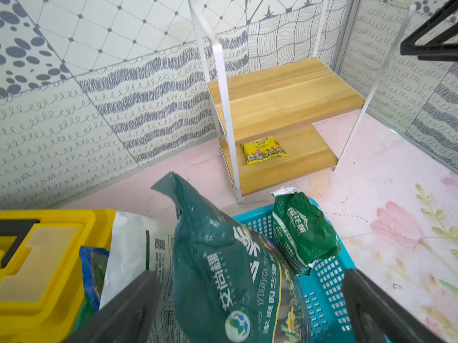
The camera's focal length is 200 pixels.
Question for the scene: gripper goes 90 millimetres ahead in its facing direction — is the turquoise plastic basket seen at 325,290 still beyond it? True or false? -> true
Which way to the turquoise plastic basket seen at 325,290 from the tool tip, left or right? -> My answer: right.
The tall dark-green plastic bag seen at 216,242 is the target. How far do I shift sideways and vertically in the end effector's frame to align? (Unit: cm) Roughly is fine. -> Aligning the claw with the tall dark-green plastic bag seen at 216,242 in the end effector's frame takes 3 centimetres left and 3 centimetres down.
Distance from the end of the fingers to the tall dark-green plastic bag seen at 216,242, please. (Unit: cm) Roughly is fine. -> About 7 centimetres from the tall dark-green plastic bag seen at 216,242.
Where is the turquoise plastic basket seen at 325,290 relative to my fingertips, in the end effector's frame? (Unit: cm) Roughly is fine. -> In the end effector's own frame, reaching the turquoise plastic basket seen at 325,290 takes a move of 15 centimetres right, 28 centimetres down and 18 centimetres forward.
